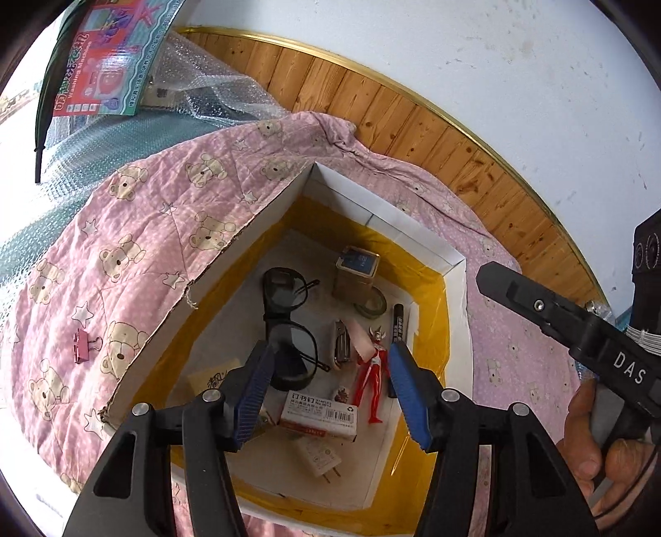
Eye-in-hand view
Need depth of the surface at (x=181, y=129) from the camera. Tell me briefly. The surface at (x=181, y=129) appears at a camera distance of 16.7 inches.
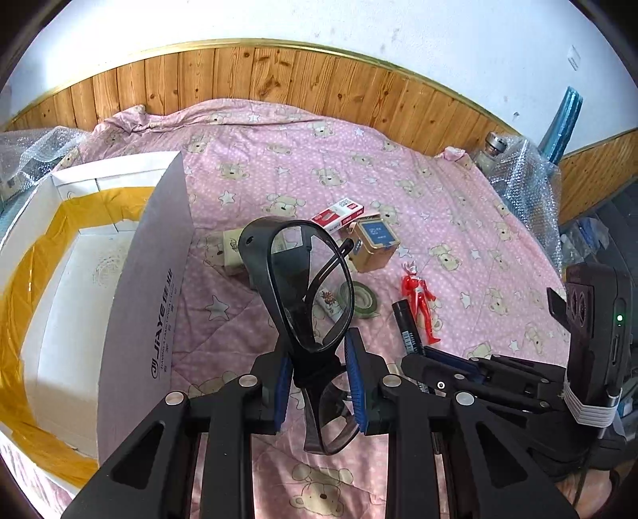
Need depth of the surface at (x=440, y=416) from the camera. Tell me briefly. The surface at (x=440, y=416) appears at a camera distance of 2.5 inches.
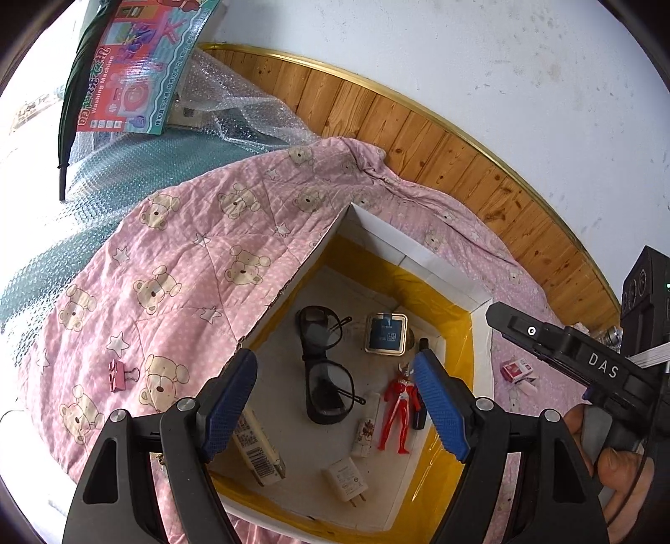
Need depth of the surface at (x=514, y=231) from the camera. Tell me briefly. The surface at (x=514, y=231) appears at a camera distance of 21.8 inches.
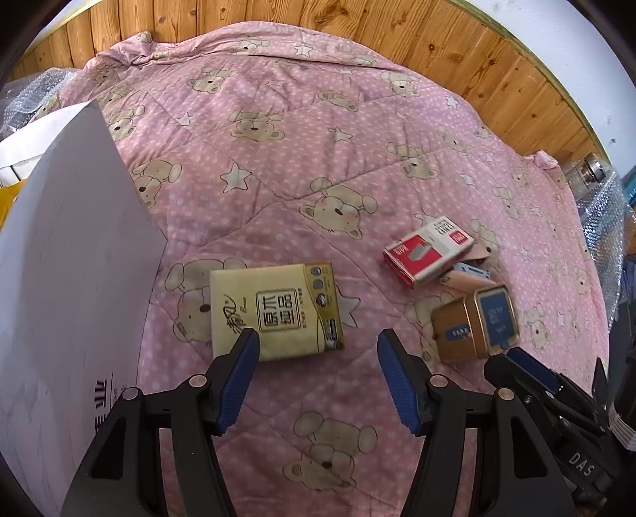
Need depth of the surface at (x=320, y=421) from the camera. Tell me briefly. The surface at (x=320, y=421) appears at a camera distance of 5.2 inches.
